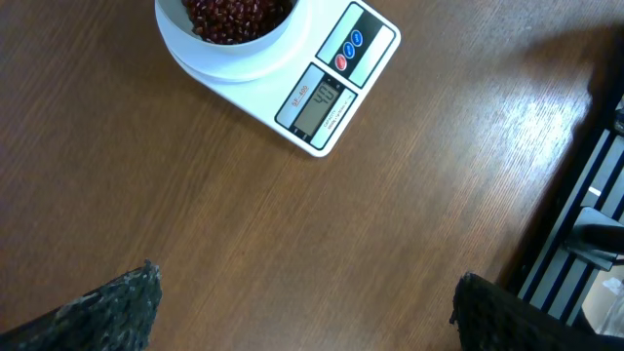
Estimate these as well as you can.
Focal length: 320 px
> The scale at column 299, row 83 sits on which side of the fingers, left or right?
left
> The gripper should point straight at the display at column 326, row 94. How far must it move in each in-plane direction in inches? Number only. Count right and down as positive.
(0.5, -0.3)
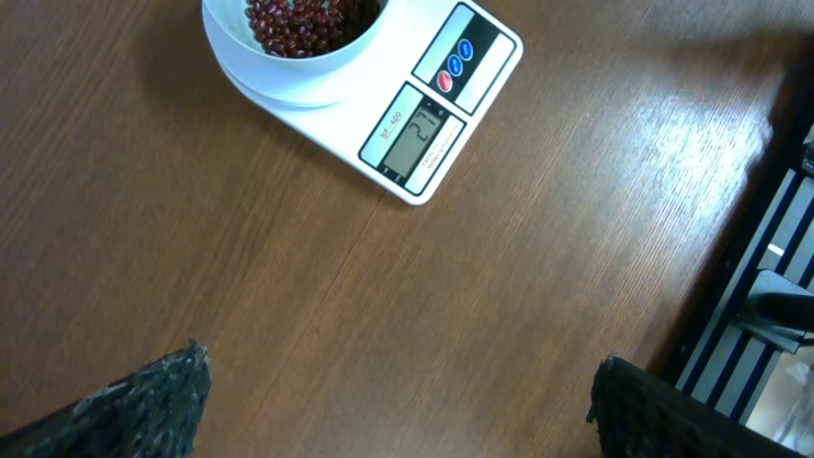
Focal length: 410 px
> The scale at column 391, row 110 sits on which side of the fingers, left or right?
left
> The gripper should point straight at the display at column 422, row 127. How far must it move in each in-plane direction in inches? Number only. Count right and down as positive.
(0.4, -0.2)
